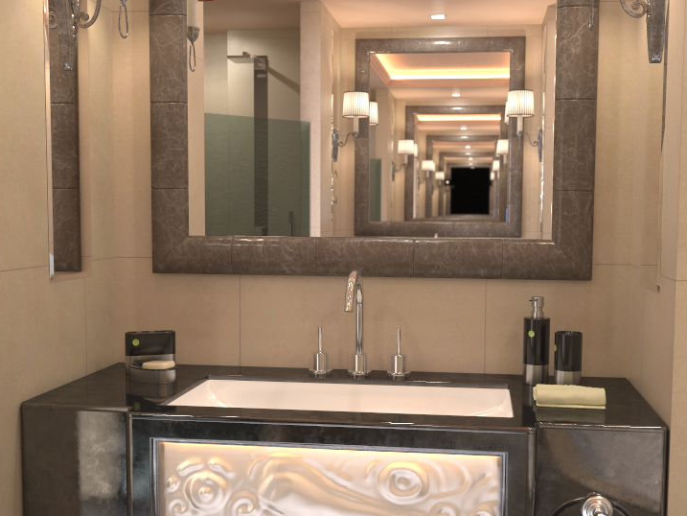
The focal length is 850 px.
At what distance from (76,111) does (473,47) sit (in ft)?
3.18

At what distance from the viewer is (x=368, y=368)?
2.20 metres

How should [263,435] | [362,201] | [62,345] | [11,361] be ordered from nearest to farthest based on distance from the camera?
[263,435] → [11,361] → [62,345] → [362,201]

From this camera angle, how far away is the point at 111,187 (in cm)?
226

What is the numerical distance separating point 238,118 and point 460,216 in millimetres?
621

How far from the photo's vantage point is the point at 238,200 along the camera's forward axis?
221 cm

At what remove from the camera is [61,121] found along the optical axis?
1.99 metres

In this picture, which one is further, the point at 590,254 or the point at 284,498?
the point at 590,254

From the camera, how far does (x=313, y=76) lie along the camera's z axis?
7.09ft

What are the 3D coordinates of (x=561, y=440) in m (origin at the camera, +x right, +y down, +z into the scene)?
(0.42, 0.36, 1.64)

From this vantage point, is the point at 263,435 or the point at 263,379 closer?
the point at 263,435

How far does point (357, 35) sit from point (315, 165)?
0.34m

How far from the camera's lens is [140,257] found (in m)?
2.28

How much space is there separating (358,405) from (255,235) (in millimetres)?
514

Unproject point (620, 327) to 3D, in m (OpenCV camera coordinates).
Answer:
(0.69, 0.17, 2.09)

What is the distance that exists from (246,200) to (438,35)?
0.64 m

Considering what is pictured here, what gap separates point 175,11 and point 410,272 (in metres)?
0.89

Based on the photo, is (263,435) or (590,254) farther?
(590,254)

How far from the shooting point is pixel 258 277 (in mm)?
2230

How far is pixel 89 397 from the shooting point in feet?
6.13

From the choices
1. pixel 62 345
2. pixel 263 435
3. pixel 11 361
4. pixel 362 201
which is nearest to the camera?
pixel 263 435

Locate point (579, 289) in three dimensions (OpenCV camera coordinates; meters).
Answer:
(0.59, 0.08, 2.10)

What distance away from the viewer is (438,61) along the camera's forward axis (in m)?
2.11
